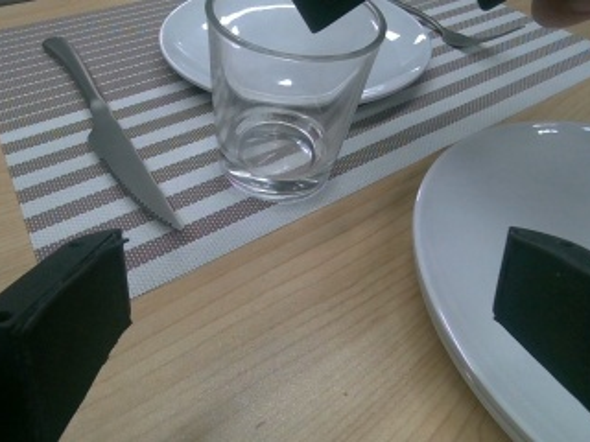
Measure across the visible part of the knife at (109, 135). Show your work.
Real size ≈ 1.9 cm
Edges: (93, 146), (121, 129)
Apparent size = √((121 − 93)² + (146 − 129)²) = 33 px
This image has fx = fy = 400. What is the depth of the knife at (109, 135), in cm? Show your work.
Distance = focal length × real size / apparent size = 400 × 1.9 / 33 = 23.0 cm
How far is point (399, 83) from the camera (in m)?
0.25
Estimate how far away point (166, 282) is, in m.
0.18
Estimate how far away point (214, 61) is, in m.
0.16
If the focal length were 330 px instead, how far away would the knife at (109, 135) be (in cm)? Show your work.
Distance = focal length × real size / apparent size = 330 × 1.9 / 33 = 19.0 cm
